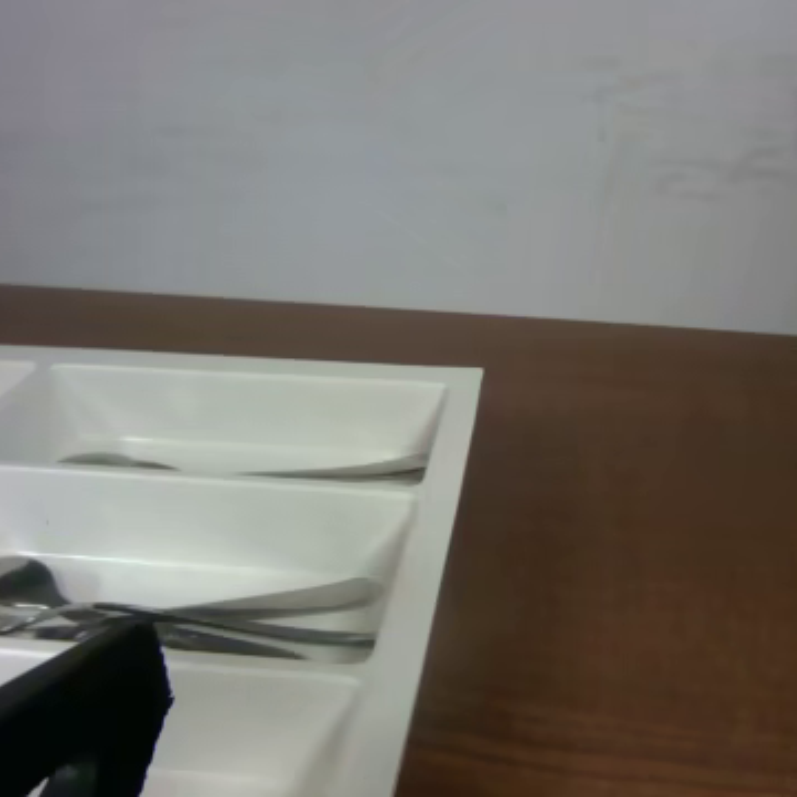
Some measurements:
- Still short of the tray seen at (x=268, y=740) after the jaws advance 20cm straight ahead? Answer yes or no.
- No.
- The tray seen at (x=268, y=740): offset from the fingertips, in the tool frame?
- 8.2cm to the left, 14.4cm down, 10.6cm forward.
